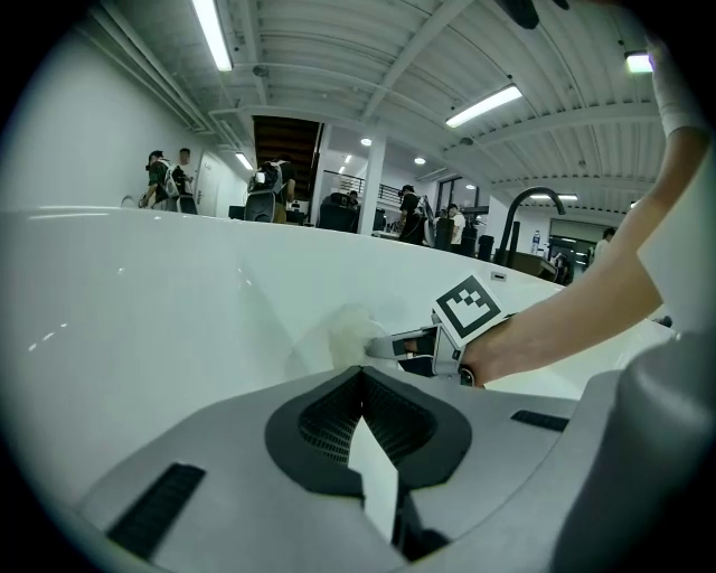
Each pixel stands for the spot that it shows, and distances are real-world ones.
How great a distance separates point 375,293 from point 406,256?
0.335 ft

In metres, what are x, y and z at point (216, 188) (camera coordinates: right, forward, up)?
(-3.700, 3.151, 2.419)

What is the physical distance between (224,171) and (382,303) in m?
5.564

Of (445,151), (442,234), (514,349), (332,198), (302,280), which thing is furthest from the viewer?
(445,151)

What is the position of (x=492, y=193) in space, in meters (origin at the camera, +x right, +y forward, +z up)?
(3.505, 3.600, 2.468)

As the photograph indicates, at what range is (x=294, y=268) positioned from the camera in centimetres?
27.6

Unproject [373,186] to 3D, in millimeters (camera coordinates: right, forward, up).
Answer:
(170, 2643, 1662)

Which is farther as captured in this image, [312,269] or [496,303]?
[312,269]

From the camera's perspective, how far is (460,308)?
17.1 centimetres

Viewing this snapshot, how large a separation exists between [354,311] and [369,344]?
79 mm

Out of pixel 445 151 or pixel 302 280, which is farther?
pixel 445 151

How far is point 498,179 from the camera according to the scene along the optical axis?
3.219m

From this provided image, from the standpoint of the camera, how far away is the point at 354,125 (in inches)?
88.94

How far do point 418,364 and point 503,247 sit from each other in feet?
1.804

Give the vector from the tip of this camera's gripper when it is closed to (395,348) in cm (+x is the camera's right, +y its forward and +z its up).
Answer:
(3.6, 10.9, -3.4)

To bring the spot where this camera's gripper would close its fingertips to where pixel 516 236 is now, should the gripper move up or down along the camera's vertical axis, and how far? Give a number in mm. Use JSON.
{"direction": "up", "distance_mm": 237}

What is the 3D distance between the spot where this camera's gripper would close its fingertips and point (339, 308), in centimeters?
20.5

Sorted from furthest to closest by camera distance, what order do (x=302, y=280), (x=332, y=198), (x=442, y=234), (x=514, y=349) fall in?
1. (x=332, y=198)
2. (x=442, y=234)
3. (x=302, y=280)
4. (x=514, y=349)

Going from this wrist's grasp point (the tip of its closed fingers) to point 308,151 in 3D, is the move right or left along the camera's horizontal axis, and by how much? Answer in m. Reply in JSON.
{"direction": "left", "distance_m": 1.140}

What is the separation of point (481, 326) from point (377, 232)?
2.850 m

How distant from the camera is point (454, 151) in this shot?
8.728 ft

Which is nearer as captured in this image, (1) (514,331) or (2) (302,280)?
(1) (514,331)

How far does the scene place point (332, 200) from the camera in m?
1.969

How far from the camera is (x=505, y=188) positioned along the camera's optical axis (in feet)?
10.667

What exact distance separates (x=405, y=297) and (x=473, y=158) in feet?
14.033

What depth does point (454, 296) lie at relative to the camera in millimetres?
177

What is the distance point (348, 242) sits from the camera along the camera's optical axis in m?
0.302
